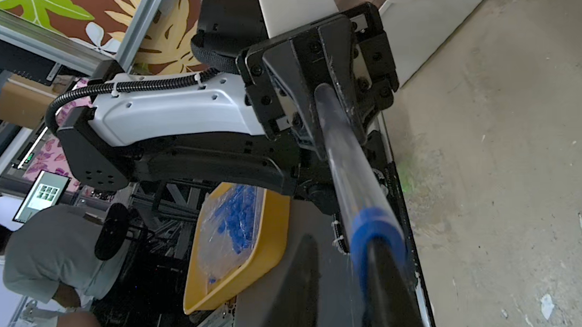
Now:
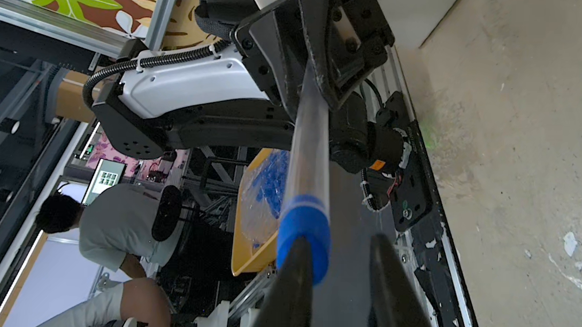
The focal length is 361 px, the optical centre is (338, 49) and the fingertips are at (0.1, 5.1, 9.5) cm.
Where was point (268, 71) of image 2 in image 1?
[272, 102]
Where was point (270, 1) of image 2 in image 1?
[283, 30]
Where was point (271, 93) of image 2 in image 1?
[268, 125]
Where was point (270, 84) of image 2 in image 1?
[271, 115]
